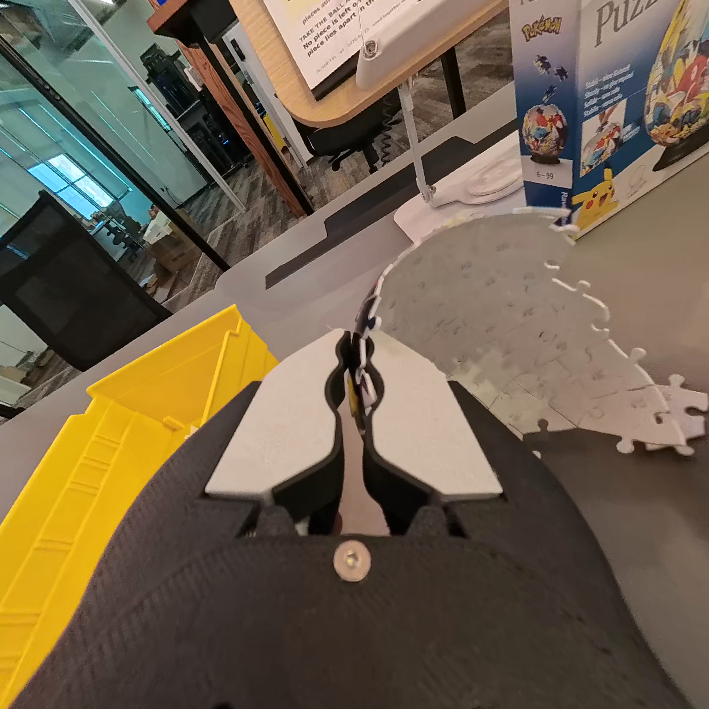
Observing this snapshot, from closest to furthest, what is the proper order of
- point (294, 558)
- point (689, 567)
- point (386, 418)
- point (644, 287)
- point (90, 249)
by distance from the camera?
point (294, 558), point (386, 418), point (689, 567), point (644, 287), point (90, 249)

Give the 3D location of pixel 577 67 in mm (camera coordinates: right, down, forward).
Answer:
(127, -163, 169)

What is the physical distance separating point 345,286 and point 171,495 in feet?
1.134

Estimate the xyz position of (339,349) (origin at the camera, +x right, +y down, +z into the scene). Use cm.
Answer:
(-0.6, -0.2, 11.2)

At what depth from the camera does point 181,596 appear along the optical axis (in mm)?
45

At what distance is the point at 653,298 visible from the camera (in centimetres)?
19.6

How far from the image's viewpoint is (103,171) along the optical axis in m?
4.876

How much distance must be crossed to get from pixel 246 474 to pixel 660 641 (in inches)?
7.09

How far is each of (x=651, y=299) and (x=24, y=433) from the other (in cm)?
110.4

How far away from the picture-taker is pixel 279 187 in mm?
2447

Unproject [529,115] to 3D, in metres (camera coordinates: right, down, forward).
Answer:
(0.124, -0.169, 0.210)

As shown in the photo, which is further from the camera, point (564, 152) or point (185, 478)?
point (564, 152)

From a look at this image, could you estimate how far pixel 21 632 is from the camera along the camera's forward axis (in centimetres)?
21.7

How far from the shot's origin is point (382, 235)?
0.415 metres

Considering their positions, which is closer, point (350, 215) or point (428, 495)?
point (428, 495)

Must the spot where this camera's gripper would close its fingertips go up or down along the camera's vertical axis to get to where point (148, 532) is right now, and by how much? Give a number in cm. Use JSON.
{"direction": "down", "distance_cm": 4.4}

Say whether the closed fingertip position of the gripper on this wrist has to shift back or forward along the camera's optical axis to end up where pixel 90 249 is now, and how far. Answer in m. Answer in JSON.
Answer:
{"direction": "forward", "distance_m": 0.695}

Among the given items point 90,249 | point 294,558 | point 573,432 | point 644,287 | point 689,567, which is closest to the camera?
point 294,558

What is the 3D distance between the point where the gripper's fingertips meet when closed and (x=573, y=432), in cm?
14.4

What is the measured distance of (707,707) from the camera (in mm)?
107

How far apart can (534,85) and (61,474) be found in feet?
1.598

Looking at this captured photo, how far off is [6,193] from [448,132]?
6599 mm

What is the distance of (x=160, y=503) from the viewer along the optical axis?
0.200 ft

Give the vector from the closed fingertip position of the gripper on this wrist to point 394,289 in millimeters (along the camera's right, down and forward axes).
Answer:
(18, -19, -7)

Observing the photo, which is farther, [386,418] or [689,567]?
[689,567]

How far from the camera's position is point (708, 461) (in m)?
0.142

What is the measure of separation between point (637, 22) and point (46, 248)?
1243 mm
